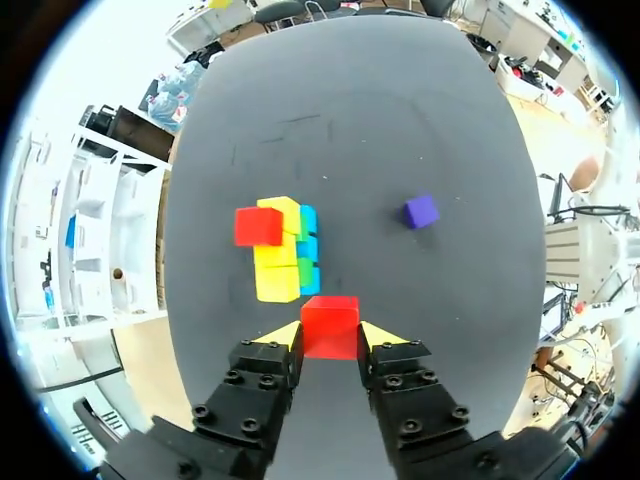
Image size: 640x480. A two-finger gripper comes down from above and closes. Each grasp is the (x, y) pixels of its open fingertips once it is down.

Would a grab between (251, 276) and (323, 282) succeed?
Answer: Yes

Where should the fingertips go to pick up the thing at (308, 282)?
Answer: [[238, 259], [292, 193]]

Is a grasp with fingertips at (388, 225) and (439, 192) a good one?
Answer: Yes

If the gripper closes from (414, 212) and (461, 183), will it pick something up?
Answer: No

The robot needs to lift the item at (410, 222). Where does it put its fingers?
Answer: [[399, 222], [437, 208]]

